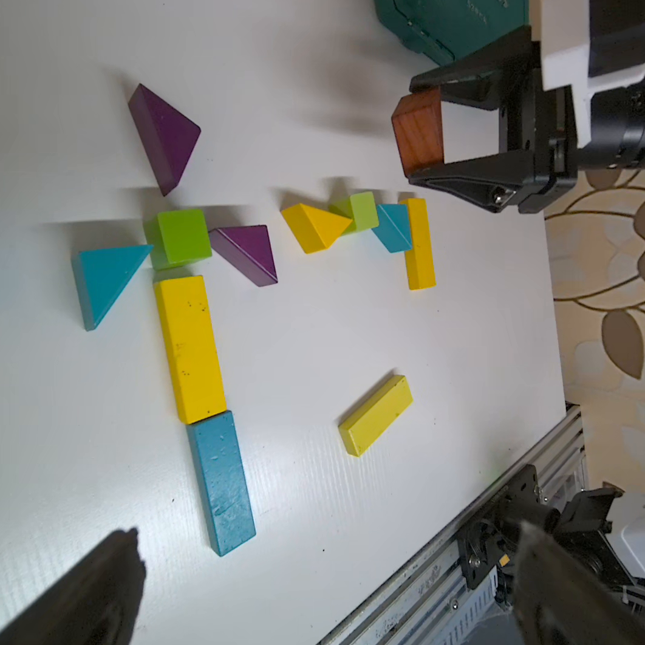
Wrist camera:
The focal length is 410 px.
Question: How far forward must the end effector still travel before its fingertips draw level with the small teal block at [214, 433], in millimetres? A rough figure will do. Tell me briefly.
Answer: Still 154 mm.

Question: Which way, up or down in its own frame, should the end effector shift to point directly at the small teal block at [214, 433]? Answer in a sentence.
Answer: Move down.

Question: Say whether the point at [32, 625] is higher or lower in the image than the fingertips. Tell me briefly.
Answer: The point at [32, 625] is lower in the image.

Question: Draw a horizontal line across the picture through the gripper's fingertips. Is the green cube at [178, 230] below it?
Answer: No.

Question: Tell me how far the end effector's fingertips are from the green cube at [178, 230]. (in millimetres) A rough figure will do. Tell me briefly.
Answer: 210 mm away.

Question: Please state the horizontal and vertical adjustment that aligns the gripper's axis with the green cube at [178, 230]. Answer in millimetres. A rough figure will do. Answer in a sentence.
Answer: Move the gripper 93 mm left and 21 mm up.

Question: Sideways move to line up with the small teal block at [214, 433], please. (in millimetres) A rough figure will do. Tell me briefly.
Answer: Just about 78 mm left.

